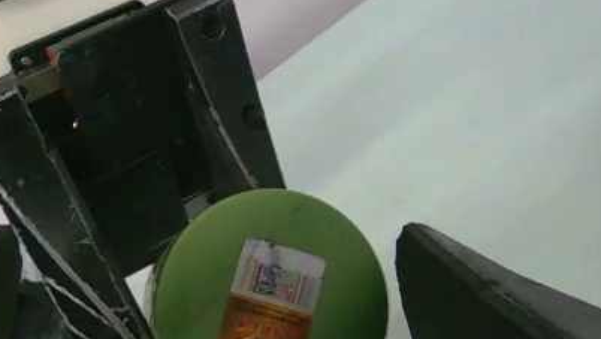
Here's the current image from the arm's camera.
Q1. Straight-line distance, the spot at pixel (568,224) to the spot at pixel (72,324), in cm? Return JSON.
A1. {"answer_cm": 44.6}

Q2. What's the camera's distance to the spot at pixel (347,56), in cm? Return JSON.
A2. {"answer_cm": 83.8}

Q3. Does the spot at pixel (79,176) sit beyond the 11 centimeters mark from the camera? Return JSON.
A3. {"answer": true}

